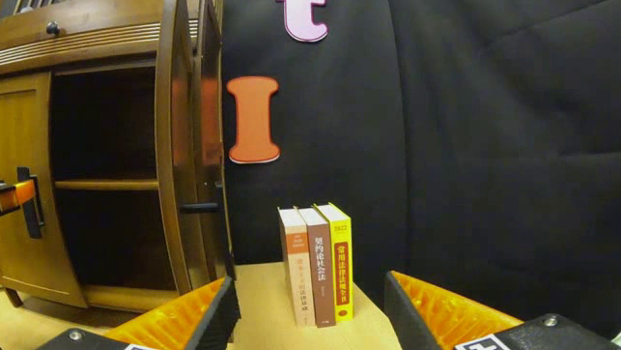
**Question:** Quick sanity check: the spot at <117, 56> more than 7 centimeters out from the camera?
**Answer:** yes

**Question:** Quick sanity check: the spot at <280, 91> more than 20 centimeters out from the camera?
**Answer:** yes

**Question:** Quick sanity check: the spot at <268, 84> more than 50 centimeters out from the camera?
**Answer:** no

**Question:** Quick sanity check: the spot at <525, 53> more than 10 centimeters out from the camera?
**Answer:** yes

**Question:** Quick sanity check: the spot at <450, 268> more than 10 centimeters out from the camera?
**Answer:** yes

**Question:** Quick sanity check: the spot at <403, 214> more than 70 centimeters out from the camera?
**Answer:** no

